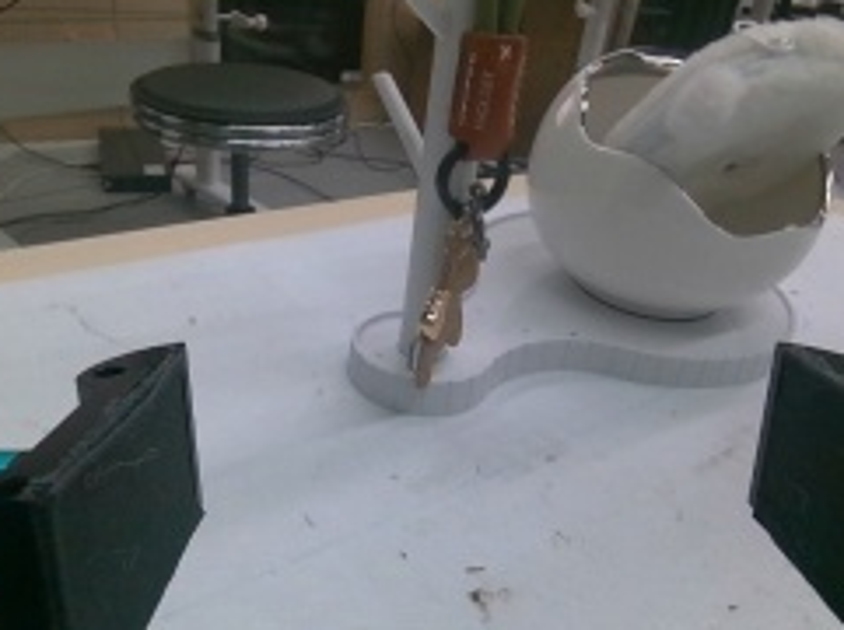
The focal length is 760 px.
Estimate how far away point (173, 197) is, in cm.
206.3
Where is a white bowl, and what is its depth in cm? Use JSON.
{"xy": [670, 260], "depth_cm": 31.8}
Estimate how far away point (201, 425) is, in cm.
27.5
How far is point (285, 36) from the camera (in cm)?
271.7
